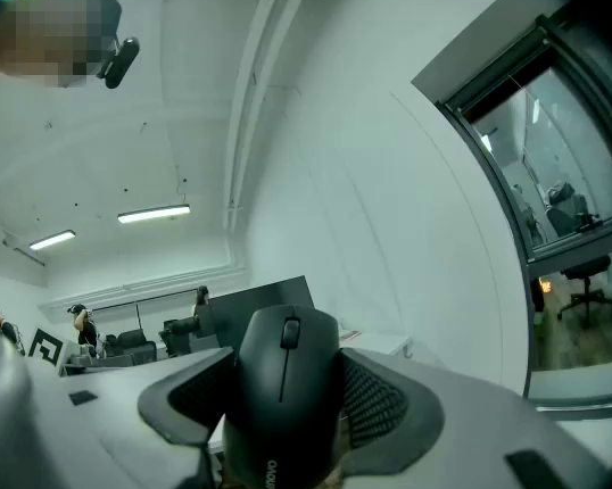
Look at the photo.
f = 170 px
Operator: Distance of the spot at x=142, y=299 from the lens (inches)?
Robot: Maybe 101.3in.
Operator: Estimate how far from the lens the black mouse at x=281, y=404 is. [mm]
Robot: Roughly 70mm from the viewpoint.
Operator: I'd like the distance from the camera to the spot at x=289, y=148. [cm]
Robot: The depth is 159.0cm.
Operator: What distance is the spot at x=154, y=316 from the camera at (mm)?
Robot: 2657mm, roughly.
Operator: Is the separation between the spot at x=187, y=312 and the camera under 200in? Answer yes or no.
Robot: yes
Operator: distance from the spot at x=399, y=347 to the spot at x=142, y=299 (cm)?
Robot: I get 433.1cm.
